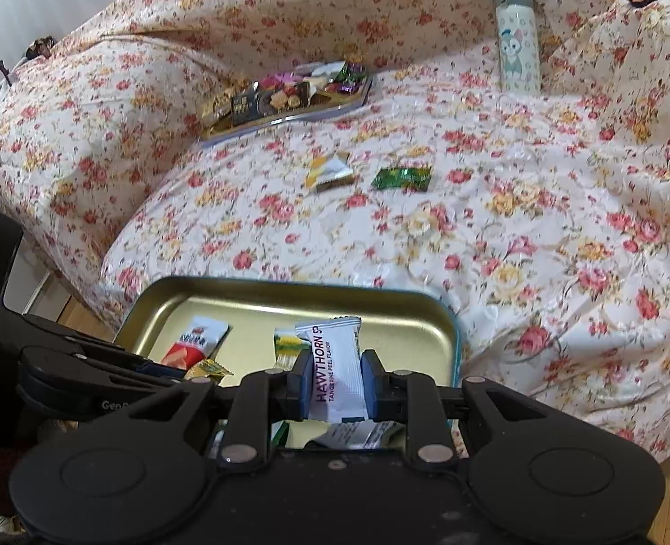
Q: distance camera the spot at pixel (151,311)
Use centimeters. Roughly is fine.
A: 33 centimeters
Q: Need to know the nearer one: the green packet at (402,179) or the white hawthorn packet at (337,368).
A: the white hawthorn packet
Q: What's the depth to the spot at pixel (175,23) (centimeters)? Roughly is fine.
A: 48 centimeters
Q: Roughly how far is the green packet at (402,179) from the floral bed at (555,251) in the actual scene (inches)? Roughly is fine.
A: 6 inches
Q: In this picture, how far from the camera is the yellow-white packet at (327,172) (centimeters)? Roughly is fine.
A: 36 centimeters
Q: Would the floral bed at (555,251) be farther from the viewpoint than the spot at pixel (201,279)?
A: no
